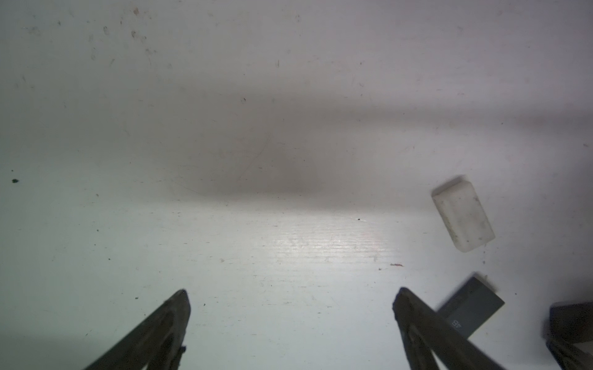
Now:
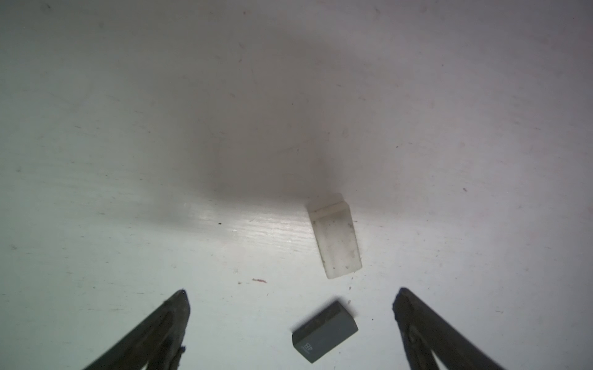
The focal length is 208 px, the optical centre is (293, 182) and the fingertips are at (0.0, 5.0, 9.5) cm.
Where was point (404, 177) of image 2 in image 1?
[516, 147]
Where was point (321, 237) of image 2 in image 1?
[450, 214]
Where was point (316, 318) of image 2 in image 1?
[456, 296]
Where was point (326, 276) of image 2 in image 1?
[460, 250]
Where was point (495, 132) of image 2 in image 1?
out of view
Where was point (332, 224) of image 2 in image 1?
[458, 201]
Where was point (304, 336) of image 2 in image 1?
[449, 314]
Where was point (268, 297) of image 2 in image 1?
[406, 280]
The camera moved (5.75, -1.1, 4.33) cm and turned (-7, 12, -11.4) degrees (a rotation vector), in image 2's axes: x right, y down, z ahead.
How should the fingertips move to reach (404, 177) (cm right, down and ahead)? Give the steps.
In image 1: (516, 147)
Lens distortion: small
With the camera's turn undone = (516, 147) rotated by (7, -12, 11.4) degrees = (445, 163)
Parallax in x = 445 - 404 = 41 px
Pixels from centre = 445 - 293 = 152 px
Depth = (focal length * move right - pixels from centre * move ahead) / parallax = (208 * 5.75 - 152 * 4.33) / 41 = (1196 - 658.16) / 41 = 537.84 / 41 = 13.1 cm
Right of the camera = (x - centre x) * depth / focal length = (404 - 293) * 13.1 / 208 = 7.0 cm
Down from the camera = (y - centre y) * depth / focal length = (177 - 182) * 13.1 / 208 = -0.3 cm
Offset = (right, down, depth) - fingertips = (7.0, -0.3, 13.1) - (0.0, 5.0, 9.5) = (7.0, -5.3, 3.6) cm
Between the fingers? no
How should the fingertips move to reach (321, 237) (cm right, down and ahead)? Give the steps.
In image 1: (450, 214)
Lens distortion: small
With the camera's turn undone = (450, 214) rotated by (7, -12, 11.4) degrees = (383, 209)
Parallax in x = 383 - 321 = 62 px
Pixels from centre = 383 - 293 = 90 px
Depth = (focal length * move right - pixels from centre * move ahead) / parallax = (208 * 5.75 - 90 * 4.33) / 62 = (1196 - 389.7) / 62 = 806.3 / 62 = 13.0 cm
Right of the camera: about 1.8 cm
Down from the camera: about 3.3 cm
Offset = (right, down, depth) - fingertips = (1.8, 3.3, 13.0) - (0.0, 5.0, 9.5) = (1.8, -1.7, 3.5) cm
Between the fingers? no
